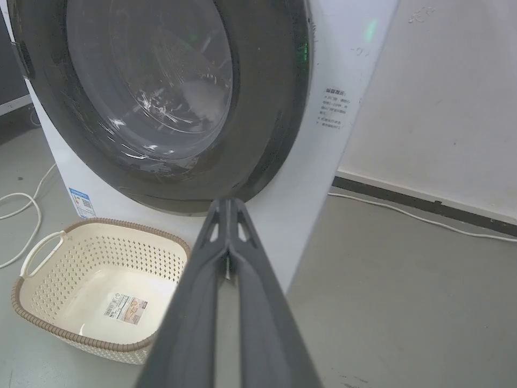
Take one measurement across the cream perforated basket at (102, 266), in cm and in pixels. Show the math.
True span ≈ 25.6 cm
Edge pixels: (70, 344), (122, 221)
Span in the image = √((122 - 70)² + (344 - 221)²) = 134 px
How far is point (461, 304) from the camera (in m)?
0.617
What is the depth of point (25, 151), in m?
1.084
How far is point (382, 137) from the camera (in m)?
0.799
